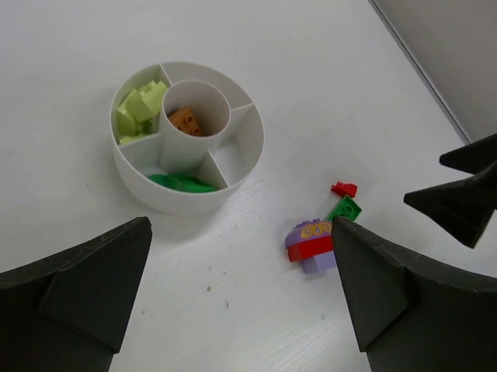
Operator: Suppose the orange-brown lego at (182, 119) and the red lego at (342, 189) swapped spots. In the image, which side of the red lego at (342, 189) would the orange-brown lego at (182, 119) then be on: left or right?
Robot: right
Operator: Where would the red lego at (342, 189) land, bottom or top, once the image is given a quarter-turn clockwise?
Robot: bottom
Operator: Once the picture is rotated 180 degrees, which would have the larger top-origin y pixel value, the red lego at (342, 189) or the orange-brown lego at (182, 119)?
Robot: the orange-brown lego
